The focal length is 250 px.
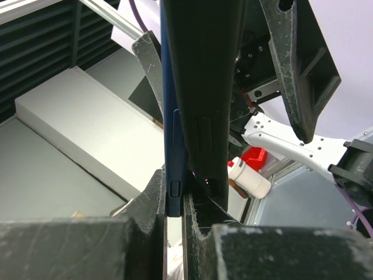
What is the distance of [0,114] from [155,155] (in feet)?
5.360

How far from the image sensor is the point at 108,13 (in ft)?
2.423

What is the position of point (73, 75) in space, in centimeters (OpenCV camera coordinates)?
(-133.0, -75.2, 293.3)

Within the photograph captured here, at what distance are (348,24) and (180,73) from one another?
625 mm

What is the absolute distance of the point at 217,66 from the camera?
66 mm

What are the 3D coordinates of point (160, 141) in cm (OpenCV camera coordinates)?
(-31.0, 1.8, 300.1)

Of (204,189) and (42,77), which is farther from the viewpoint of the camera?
(42,77)

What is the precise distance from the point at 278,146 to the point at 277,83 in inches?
12.27

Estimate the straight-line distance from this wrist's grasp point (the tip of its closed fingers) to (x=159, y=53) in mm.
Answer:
109

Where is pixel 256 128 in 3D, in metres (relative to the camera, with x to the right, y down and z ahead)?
(0.142, -0.023, 0.520)

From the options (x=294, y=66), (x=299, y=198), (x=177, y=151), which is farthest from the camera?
(x=299, y=198)

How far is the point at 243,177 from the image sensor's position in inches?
35.54

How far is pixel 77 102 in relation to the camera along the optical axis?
9.107 feet

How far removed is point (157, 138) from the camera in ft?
9.827

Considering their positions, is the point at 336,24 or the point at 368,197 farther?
the point at 336,24

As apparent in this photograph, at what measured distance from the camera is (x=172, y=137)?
3.69 inches

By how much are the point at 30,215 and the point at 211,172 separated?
268.0 cm

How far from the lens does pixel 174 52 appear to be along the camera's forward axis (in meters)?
0.063

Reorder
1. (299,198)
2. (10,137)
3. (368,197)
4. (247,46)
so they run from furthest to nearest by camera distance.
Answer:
(10,137) > (299,198) > (368,197) > (247,46)

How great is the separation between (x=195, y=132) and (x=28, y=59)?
280.7 cm

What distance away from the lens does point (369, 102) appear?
628mm

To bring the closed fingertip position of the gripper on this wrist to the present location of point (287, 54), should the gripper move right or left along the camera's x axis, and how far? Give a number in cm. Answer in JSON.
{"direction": "right", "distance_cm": 6.3}

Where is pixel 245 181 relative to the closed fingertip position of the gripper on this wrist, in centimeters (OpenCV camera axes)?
(21.7, 12.0, 75.8)

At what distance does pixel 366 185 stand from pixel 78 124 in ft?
8.791

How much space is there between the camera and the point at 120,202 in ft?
8.700

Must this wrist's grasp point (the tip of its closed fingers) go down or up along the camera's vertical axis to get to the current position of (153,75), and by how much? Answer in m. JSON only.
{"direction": "up", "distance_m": 0.079}

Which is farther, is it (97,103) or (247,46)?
(97,103)
